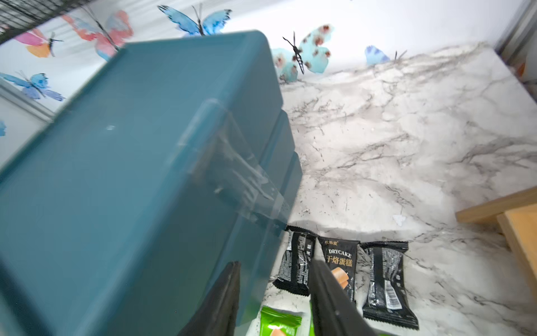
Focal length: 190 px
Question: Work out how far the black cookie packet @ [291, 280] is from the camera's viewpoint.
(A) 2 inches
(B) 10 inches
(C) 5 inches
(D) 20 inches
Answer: B

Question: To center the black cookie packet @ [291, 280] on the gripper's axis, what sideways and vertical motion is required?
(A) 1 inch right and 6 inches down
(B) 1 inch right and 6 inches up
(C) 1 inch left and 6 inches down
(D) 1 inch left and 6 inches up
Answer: A

